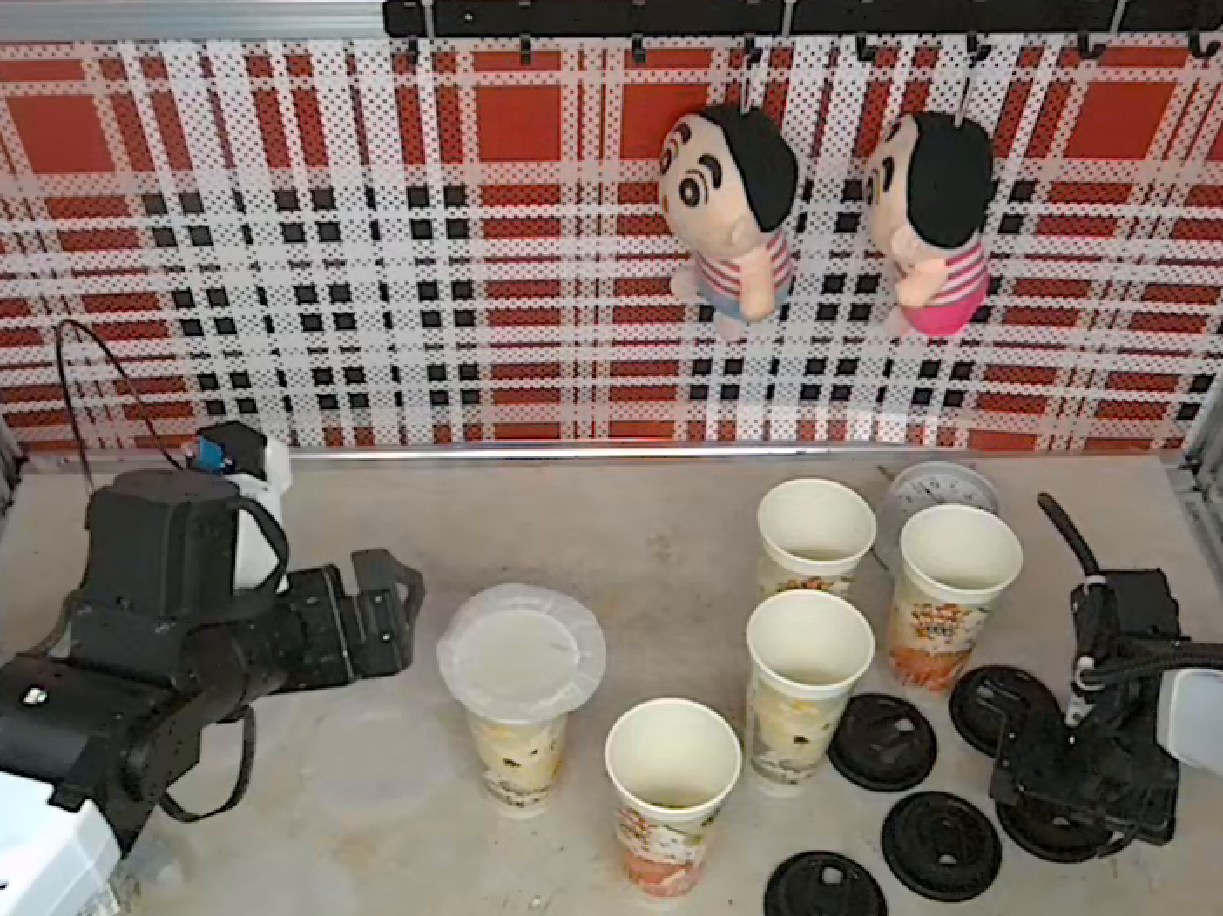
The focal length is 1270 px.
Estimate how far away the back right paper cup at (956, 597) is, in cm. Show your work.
Edge pixels: (944, 690), (967, 504)
True size ~ 15.2 cm
Size in pixels = sqrt((967 - 944)**2 + (690 - 504)**2) = 187 px
Depth = focal length * true size / size in pixels = 1270 * 15.2 / 187 = 103.2 cm
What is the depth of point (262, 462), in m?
0.69
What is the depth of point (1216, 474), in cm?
125.6
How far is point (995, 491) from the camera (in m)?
1.14
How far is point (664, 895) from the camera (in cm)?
91.6
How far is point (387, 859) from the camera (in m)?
0.97
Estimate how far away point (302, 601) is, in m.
0.67
